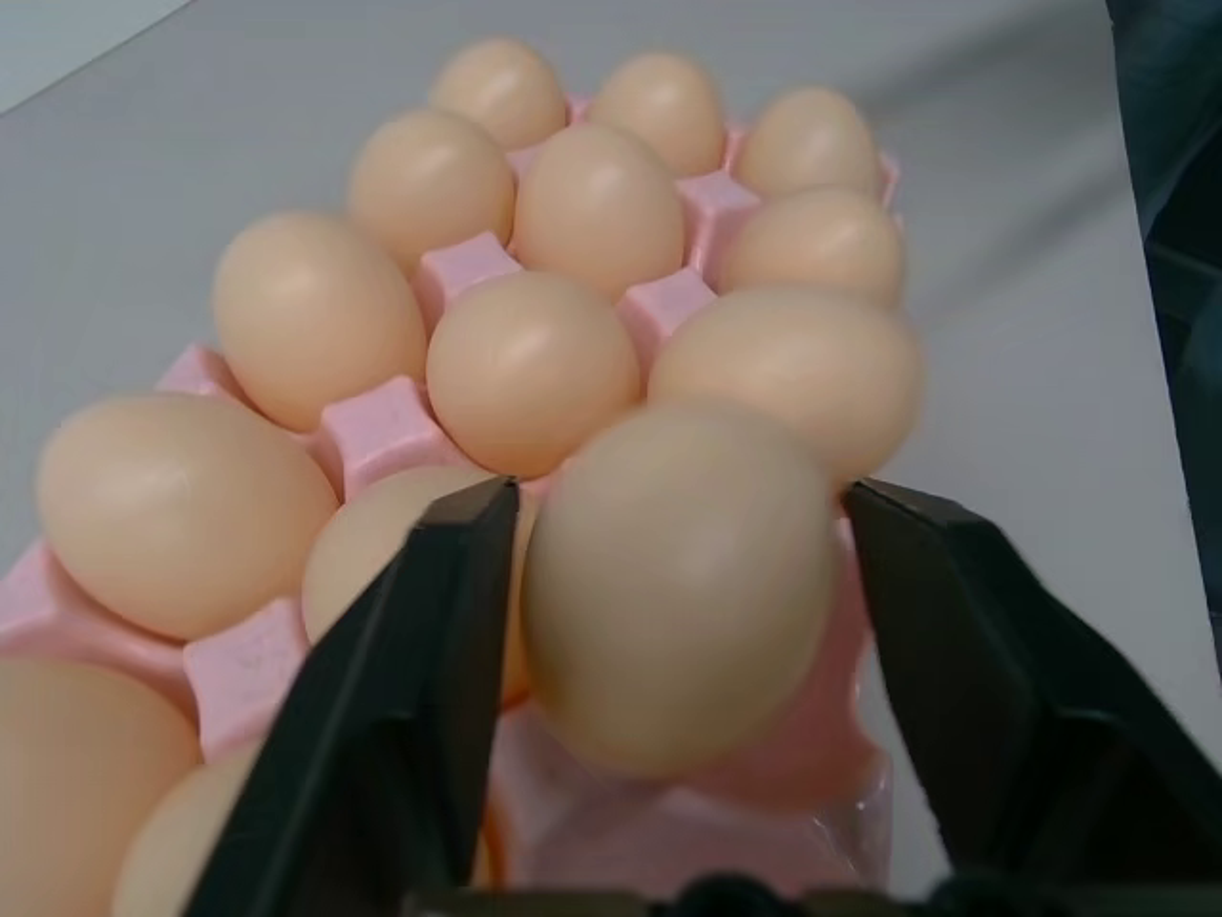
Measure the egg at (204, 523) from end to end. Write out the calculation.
Actual size ≈ 4.1 cm
Edge pixels: (49, 445), (300, 571)
Size in pixels = √((300 − 49)² + (571 − 445)²) = 281 px
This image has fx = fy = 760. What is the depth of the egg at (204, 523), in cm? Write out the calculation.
Distance from the camera = focal length × actual size ÷ size in pixels = 760 × 4.1 ÷ 281 = 11.1 cm
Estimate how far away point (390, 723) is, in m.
0.06
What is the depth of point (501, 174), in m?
0.17
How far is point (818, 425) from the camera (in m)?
0.11
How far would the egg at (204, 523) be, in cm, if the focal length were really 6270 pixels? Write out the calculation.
Distance from the camera = focal length × actual size ÷ size in pixels = 6270 × 4.1 ÷ 281 = 91.5 cm
